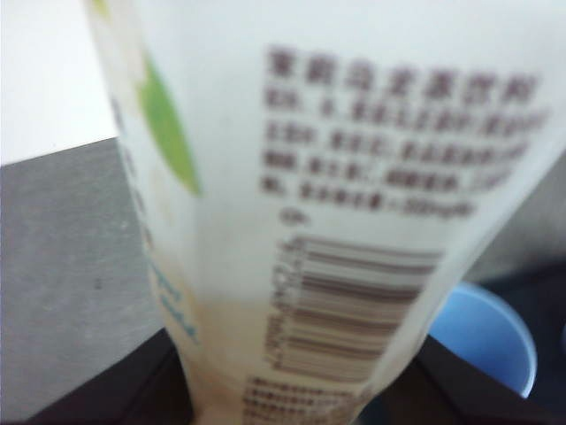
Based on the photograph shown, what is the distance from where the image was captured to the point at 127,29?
0.040 metres

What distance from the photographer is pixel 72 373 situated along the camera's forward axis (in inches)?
14.09

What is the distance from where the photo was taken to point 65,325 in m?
0.391

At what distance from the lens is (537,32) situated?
39 millimetres

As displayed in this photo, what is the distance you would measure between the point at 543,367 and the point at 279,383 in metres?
0.368

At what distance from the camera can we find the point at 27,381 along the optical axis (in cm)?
35.4

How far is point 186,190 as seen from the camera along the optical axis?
49 mm

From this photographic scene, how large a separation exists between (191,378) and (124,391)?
1.2cm

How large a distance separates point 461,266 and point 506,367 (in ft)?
0.818

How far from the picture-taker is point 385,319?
0.188ft

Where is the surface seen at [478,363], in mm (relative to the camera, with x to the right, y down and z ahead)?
(134, 107, 288)

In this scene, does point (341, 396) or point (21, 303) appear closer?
point (341, 396)

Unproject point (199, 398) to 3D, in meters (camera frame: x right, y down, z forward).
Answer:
(-0.019, 0.038, 0.084)

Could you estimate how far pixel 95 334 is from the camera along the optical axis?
1.257 feet

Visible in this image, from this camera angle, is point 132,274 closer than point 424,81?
No

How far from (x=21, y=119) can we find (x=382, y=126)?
0.619 metres

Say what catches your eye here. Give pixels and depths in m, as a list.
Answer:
- blue cup (486,340): 0.278 m

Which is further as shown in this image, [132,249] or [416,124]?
[132,249]
